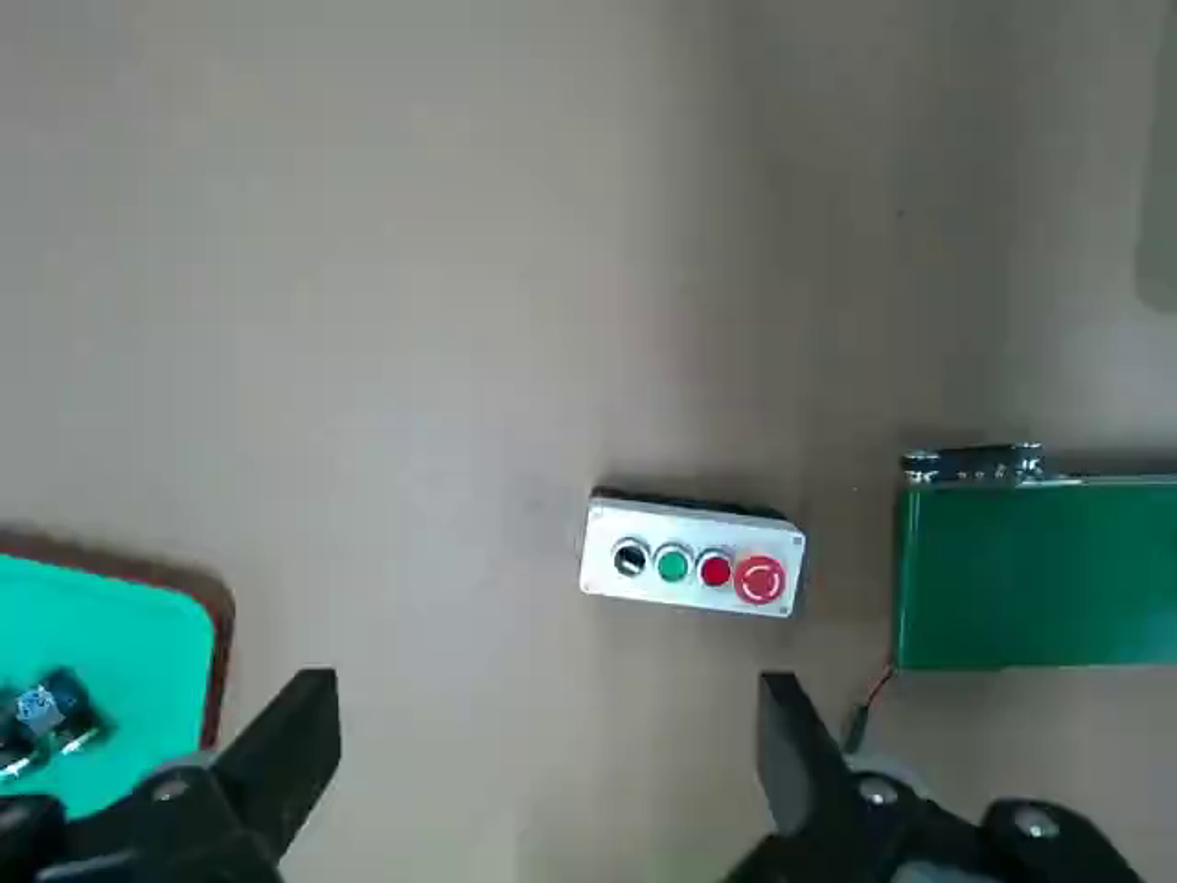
The real width of the red mushroom stop button near 758,574 is roughly 38 millimeters.
The depth of the red mushroom stop button near 758,574 is 541 millimeters.
The green button near 672,561 is at a depth of 549 millimeters.
